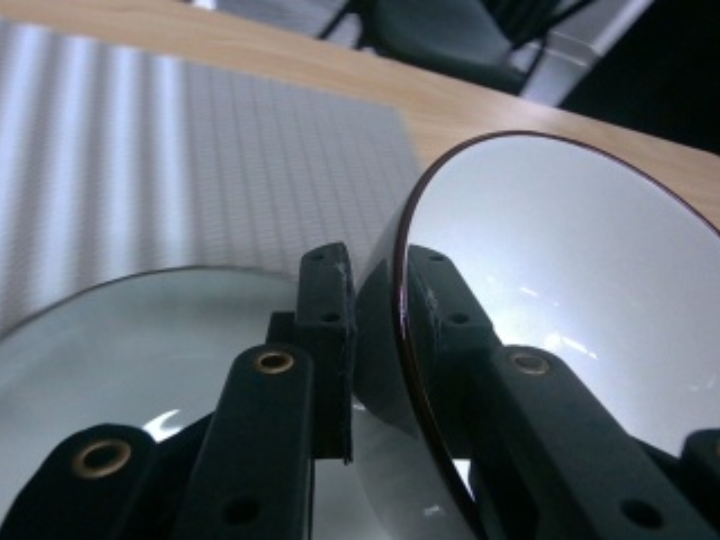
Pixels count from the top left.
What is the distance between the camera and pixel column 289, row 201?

about 9.9in

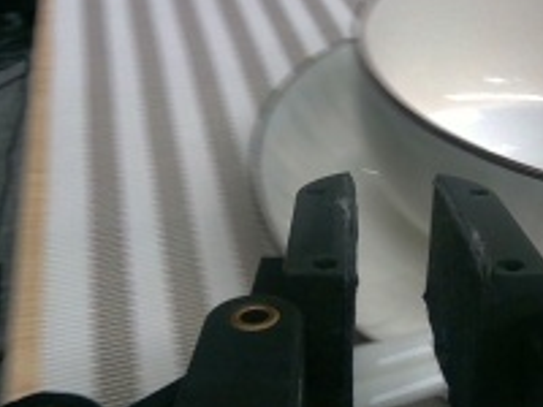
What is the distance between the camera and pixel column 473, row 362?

about 2.9in

